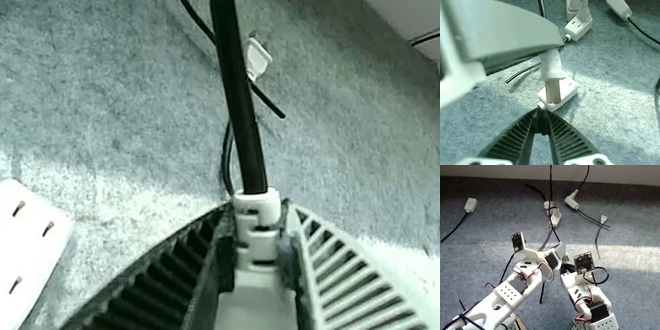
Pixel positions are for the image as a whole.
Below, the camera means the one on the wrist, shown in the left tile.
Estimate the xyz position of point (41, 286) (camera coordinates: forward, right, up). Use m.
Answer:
(0.190, -0.057, -0.039)

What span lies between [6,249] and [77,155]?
64 millimetres

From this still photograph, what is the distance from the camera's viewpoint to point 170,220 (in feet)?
0.875

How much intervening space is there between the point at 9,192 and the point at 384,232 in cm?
31.4

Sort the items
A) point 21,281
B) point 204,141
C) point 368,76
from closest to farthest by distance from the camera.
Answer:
point 21,281 < point 204,141 < point 368,76

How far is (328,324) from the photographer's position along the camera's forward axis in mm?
89

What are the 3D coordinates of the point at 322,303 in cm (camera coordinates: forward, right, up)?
(9.4, 1.7, -2.3)

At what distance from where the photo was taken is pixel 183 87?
12.07 inches

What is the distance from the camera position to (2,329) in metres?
0.176

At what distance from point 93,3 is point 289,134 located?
15.6 centimetres

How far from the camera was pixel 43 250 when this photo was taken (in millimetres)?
194

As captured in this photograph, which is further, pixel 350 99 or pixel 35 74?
pixel 350 99

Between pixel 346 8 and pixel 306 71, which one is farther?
pixel 346 8

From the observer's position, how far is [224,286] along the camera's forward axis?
11.8 cm

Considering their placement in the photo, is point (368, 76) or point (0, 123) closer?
point (0, 123)

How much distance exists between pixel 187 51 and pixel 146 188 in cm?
9.6

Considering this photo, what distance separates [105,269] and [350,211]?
0.221 metres

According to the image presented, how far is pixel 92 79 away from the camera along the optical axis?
0.261 metres

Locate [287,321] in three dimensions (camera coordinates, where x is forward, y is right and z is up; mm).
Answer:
(118, 14, -33)

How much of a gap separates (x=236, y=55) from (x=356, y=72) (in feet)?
1.330

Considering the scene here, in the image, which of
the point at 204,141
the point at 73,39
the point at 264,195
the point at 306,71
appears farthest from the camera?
the point at 306,71

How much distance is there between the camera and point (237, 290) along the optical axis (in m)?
0.121

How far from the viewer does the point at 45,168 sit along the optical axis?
0.747 ft
